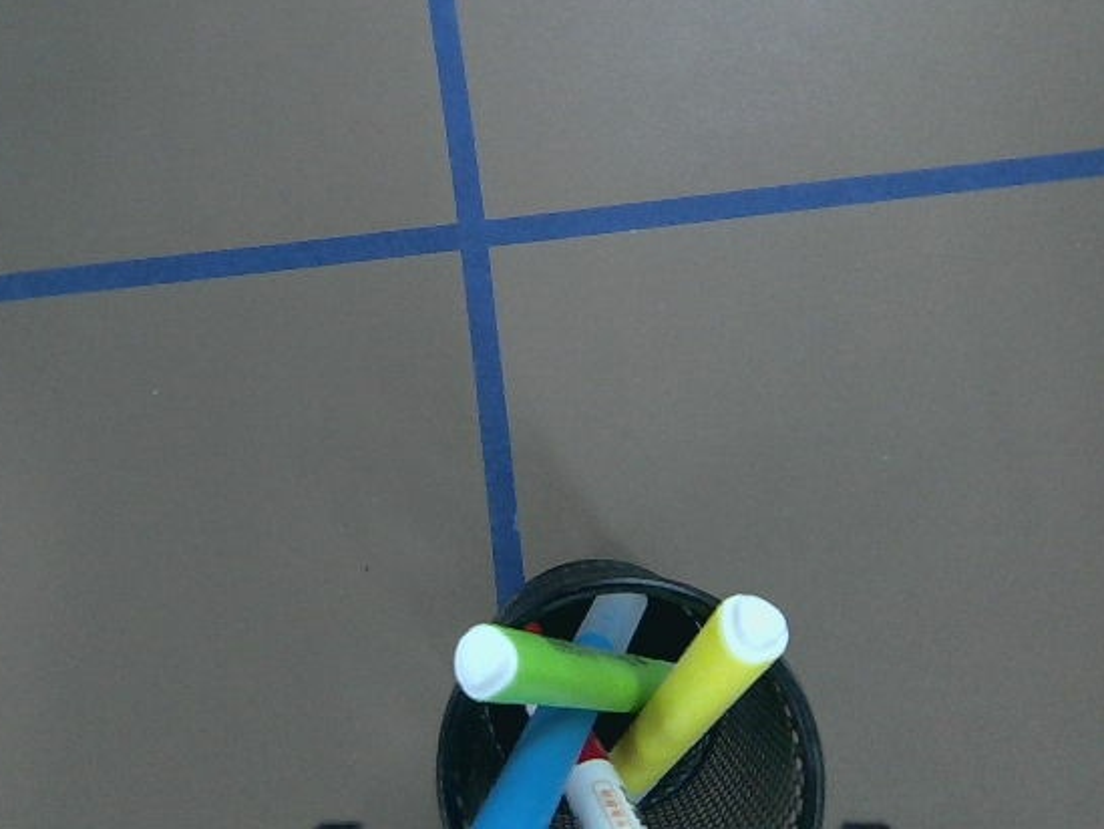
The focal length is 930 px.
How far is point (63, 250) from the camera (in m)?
0.34
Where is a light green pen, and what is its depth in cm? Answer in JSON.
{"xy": [505, 667], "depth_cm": 20.2}
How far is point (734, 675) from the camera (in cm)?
20.8
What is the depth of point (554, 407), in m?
0.33
